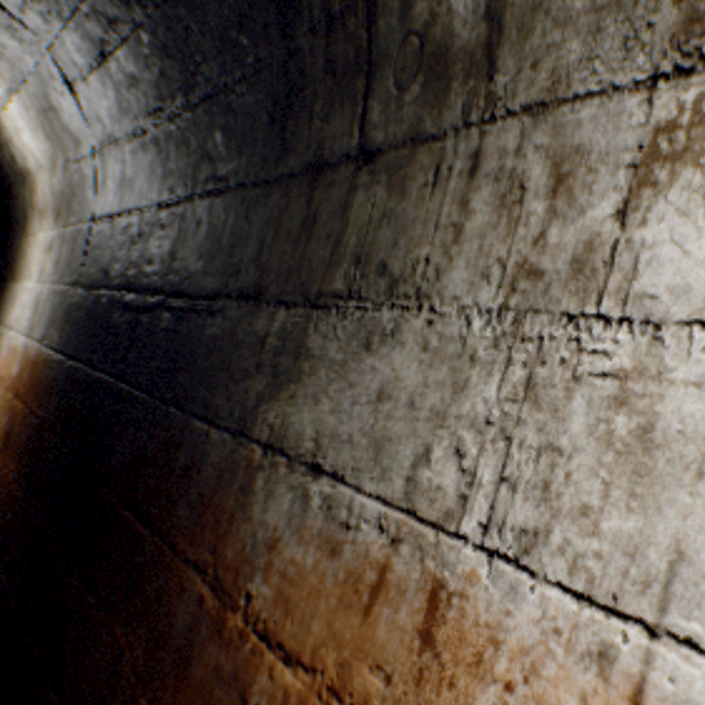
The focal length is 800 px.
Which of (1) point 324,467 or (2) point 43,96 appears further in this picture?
(2) point 43,96

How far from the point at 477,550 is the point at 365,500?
0.34 m

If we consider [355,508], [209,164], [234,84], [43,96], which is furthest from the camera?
[43,96]

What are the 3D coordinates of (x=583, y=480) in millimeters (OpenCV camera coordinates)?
(291, 162, 963)

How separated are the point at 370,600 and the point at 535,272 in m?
0.59

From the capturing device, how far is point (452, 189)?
1.46 m

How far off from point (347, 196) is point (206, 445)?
0.76 metres

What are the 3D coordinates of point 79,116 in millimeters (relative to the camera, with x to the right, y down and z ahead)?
(-1275, -1126, 4474)

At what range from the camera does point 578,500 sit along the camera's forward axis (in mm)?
960

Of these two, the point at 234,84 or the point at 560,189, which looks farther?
the point at 234,84

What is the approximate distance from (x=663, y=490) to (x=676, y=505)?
0.09ft

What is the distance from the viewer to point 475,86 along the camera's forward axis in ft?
4.75

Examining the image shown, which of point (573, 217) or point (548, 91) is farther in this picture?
point (548, 91)

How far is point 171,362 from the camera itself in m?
2.66

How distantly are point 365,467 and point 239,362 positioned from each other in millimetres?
782

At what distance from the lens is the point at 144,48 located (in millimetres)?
3280

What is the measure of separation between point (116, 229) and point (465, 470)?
121 inches

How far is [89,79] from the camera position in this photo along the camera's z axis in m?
4.09

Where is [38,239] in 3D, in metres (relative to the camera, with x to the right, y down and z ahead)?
(-2.00, -0.71, 6.05)

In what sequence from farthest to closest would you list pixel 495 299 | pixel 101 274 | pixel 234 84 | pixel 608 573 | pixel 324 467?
1. pixel 101 274
2. pixel 234 84
3. pixel 324 467
4. pixel 495 299
5. pixel 608 573

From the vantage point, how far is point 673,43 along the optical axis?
103cm

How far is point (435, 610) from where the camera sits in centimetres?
114

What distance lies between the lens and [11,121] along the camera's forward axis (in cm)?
596
